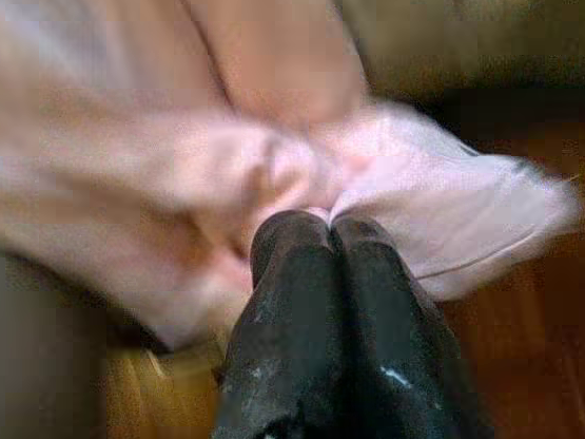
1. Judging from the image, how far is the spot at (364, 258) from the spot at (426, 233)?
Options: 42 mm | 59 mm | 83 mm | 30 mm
42 mm
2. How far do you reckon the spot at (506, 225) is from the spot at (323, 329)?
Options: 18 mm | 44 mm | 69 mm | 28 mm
69 mm
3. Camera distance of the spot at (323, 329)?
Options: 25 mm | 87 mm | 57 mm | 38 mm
57 mm
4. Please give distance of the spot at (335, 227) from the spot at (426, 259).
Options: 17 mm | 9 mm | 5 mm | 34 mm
34 mm
